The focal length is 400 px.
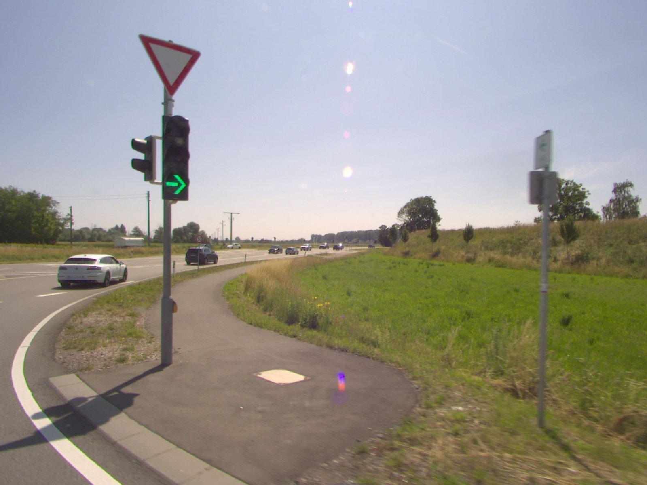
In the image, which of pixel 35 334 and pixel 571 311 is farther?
pixel 571 311

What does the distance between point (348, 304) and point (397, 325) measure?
460 cm

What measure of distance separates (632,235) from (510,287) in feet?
80.7

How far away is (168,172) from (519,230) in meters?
61.8

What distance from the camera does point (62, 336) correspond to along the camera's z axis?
309 inches

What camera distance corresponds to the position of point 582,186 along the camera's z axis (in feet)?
206

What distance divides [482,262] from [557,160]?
54407 mm

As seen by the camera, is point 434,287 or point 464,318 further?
point 434,287

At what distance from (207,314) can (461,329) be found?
8.80m

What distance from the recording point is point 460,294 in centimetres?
2330

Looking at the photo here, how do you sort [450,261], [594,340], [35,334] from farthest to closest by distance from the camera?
[450,261]
[594,340]
[35,334]

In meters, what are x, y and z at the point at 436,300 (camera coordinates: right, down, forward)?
(5.93, 2.92, 20.58)

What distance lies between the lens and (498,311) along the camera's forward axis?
57.7 ft

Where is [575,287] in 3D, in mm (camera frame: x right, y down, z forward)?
(18388, 3202, 28098)

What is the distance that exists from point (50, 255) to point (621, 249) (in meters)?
57.9

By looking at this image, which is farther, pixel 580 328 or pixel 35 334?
pixel 580 328

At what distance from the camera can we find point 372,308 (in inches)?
706

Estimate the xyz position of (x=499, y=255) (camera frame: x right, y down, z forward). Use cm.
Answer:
(2522, 178, 5569)

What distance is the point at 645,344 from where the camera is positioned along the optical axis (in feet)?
39.7

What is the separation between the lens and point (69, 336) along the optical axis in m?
7.75

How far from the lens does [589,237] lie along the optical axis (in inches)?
1798

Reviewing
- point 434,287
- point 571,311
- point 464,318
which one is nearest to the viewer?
point 464,318

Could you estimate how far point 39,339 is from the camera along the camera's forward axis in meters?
7.37
